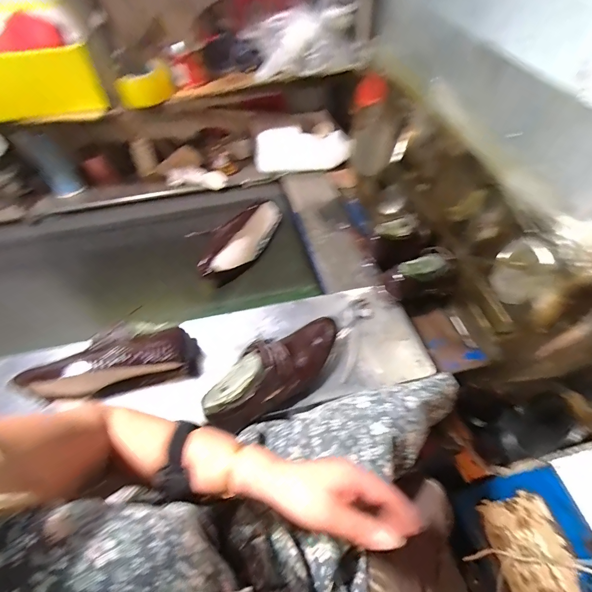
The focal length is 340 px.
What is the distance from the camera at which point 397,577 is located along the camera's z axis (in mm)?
471

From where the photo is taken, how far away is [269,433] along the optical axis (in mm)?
530

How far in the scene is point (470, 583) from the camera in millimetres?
1039

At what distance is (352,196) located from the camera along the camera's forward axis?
1.061 m

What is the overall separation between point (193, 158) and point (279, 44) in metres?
0.459

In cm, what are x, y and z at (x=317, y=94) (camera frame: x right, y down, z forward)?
(6.4, -60.3, 101.2)

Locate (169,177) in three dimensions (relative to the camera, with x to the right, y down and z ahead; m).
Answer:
(-0.377, -0.351, 1.008)

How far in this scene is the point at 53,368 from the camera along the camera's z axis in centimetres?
54.0

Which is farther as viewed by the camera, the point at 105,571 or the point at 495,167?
the point at 495,167

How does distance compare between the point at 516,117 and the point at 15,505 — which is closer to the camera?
the point at 15,505

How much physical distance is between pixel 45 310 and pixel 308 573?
1.005m

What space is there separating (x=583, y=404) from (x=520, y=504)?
0.422m

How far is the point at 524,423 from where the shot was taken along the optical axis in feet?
3.074

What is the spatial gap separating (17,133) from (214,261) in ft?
1.767

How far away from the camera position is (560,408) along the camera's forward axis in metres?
0.884

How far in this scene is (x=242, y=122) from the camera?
1.175m

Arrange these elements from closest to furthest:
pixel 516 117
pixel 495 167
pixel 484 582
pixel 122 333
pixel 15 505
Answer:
1. pixel 15 505
2. pixel 516 117
3. pixel 495 167
4. pixel 122 333
5. pixel 484 582

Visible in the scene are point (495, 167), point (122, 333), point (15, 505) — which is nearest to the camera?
point (15, 505)

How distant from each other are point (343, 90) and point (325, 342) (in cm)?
67.0

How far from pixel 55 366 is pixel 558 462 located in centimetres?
91.5

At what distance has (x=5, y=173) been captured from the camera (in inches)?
32.62

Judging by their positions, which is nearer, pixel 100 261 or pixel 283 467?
pixel 283 467

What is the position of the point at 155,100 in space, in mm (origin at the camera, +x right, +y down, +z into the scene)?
(-336, -466, 811)
